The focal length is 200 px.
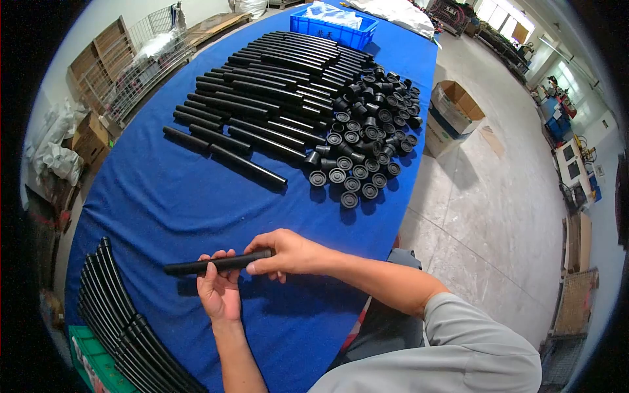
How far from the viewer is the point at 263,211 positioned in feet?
1.333

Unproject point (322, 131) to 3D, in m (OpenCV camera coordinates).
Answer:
(-0.007, -0.164, 0.467)

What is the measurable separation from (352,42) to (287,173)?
0.608 metres

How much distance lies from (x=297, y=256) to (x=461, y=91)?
4.930 feet

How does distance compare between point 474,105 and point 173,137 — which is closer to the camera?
point 173,137

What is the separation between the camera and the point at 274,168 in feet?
1.438

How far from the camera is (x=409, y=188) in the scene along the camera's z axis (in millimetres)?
467

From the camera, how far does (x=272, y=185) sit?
428 mm

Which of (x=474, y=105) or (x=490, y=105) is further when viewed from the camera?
(x=490, y=105)

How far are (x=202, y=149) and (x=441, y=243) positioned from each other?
1311mm

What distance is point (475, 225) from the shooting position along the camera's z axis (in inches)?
45.04

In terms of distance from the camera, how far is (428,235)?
112.0 cm

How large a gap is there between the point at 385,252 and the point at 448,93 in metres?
1.157

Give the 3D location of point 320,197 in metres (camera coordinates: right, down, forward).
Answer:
(-0.011, -0.003, 0.433)

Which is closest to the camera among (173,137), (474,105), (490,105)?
(173,137)

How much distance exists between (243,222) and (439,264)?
1.154 m

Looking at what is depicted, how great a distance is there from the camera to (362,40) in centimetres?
58.9

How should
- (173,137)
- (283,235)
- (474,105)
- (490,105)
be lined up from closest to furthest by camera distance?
(283,235), (173,137), (474,105), (490,105)

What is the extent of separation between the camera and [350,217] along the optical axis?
0.430m

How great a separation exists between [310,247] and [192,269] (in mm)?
238

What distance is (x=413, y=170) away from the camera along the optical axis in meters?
0.489

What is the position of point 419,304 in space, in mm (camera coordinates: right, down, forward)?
(168, 189, 295)
